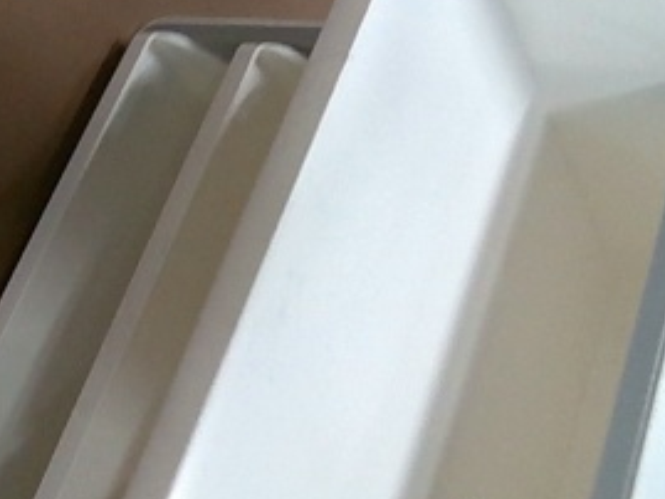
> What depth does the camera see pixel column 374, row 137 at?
27.9 cm
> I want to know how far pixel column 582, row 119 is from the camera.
39.5 cm
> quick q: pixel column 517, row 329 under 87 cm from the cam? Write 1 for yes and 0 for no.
1
